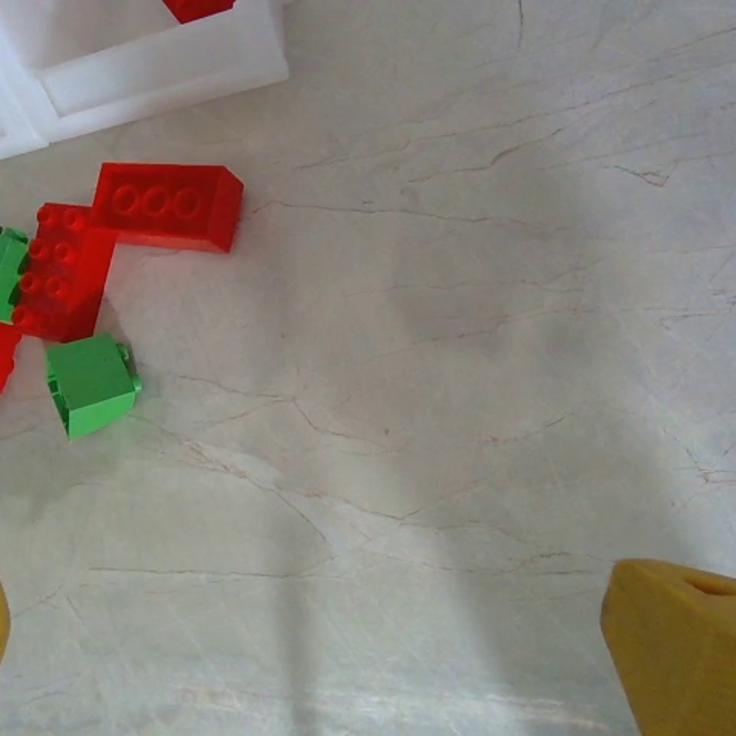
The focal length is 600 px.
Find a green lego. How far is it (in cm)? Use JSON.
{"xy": [94, 387], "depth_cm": 25.3}
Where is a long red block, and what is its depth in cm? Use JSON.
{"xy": [71, 253], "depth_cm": 26.8}
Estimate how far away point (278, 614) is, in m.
0.235
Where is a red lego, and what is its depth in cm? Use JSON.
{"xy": [166, 206], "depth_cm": 25.5}
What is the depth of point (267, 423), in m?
0.247
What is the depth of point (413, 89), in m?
0.243
